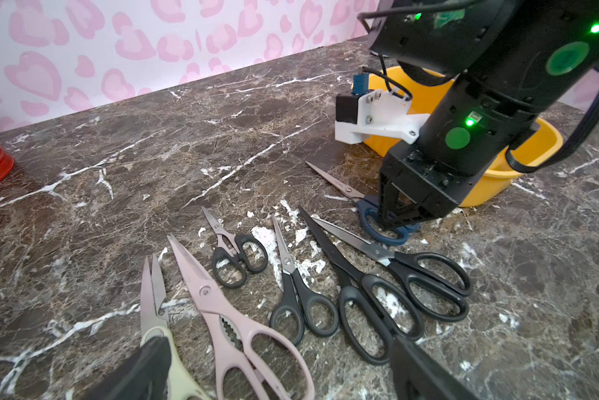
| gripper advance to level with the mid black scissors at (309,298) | 11 cm. |
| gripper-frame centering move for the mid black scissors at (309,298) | Right by 3 cm, then down by 8 cm. |
